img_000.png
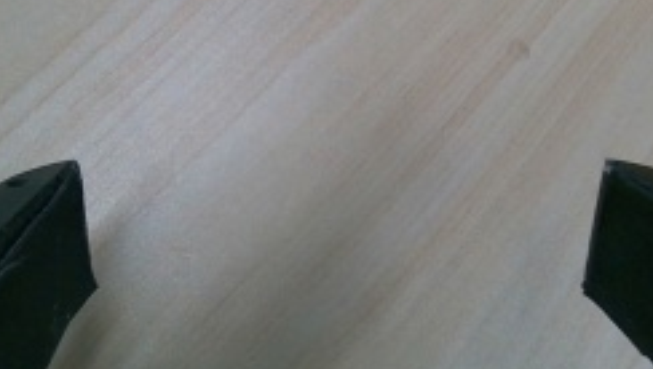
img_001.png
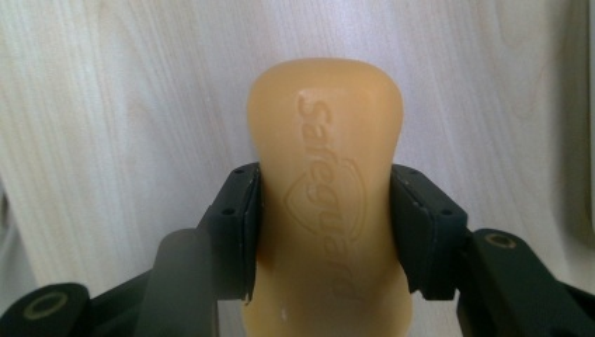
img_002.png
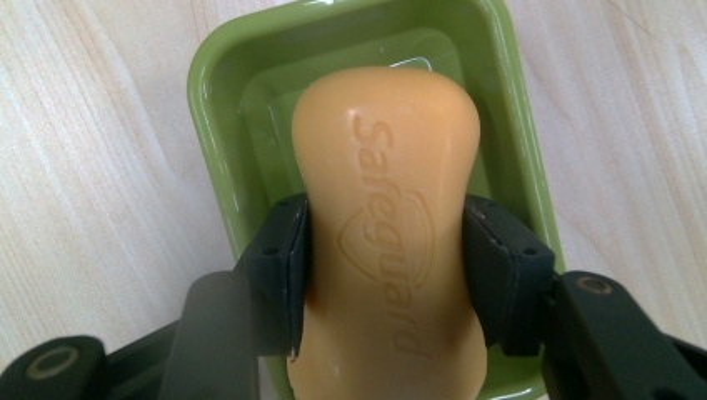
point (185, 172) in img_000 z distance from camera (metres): 0.123
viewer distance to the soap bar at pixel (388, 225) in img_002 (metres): 0.078
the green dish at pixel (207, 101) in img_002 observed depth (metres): 0.101
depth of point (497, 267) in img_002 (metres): 0.074
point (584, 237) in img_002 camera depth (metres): 0.141
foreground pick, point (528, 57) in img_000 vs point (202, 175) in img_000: point (202, 175) in img_000
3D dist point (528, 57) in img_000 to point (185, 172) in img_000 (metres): 0.094
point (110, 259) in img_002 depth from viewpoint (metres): 0.140
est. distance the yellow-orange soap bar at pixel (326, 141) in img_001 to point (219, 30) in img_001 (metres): 0.087
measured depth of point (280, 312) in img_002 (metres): 0.072
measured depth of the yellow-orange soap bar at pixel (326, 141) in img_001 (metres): 0.074
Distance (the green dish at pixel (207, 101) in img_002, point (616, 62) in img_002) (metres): 0.146
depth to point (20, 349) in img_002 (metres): 0.144
